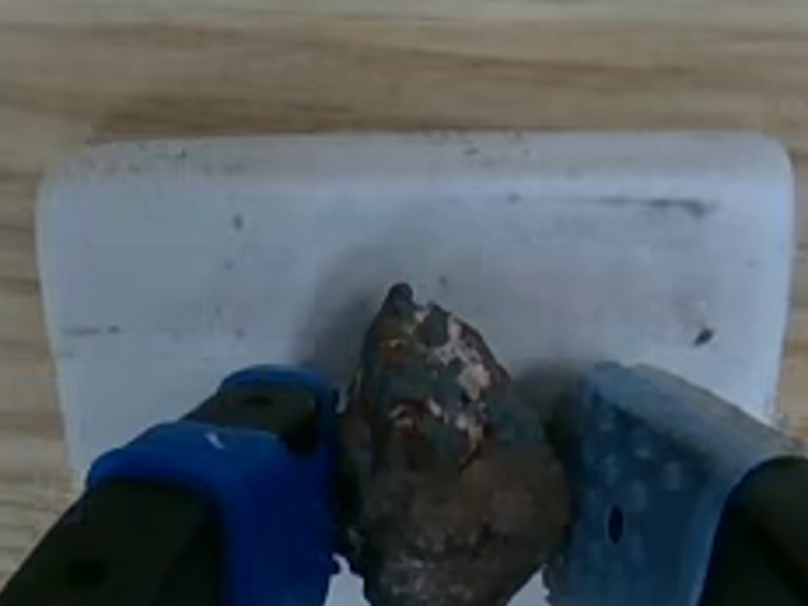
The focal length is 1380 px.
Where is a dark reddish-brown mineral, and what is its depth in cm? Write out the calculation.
Pixel: (449, 474)
Endpoints: (341, 503), (538, 412)
Size in the image = √((538 − 341)² + (503 − 412)²) = 217 px
True size ≈ 2.0 cm
Depth = focal length × true size ÷ size in the image = 1380 × 2.0 ÷ 217 = 12.7 cm
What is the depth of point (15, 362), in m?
0.131
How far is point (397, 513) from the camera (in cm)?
12.6
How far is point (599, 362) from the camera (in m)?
0.117
